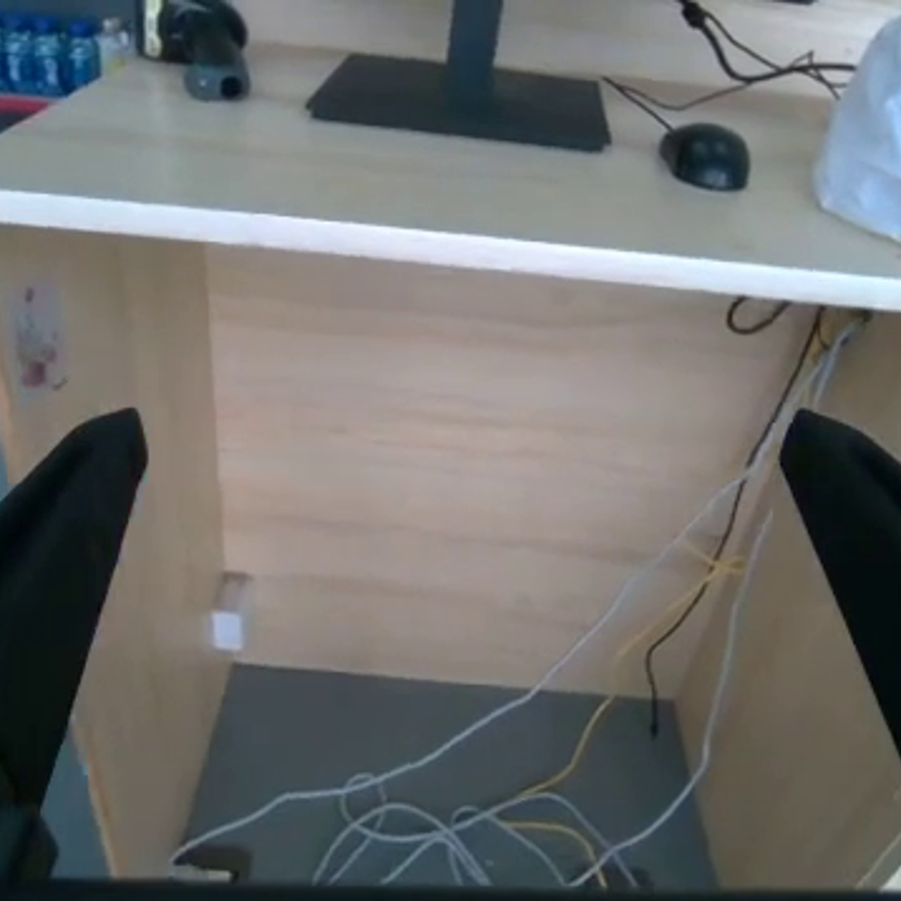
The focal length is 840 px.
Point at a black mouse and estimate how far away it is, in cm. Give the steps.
Location: (703, 149)
Endpoints: (663, 157), (748, 157)
Apparent size = 748 - 663 = 85 px
Physical size ≈ 5.6 cm
Distance from the camera = focal length * physical size / apparent size = 840 * 5.6 / 85 = 55.3 cm
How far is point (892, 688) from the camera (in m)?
0.103
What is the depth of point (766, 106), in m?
0.767
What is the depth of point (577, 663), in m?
1.319
